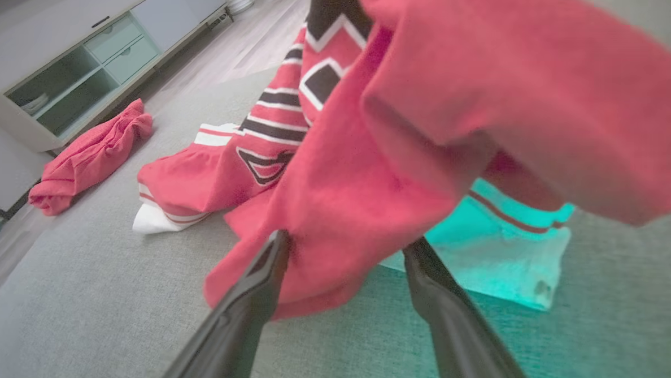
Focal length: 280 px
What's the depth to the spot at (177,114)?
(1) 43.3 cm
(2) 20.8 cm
(1)
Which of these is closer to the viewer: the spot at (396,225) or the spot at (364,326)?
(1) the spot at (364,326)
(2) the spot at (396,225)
(2)
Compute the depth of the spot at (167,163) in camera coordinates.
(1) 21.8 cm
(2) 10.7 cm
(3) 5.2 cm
(1)
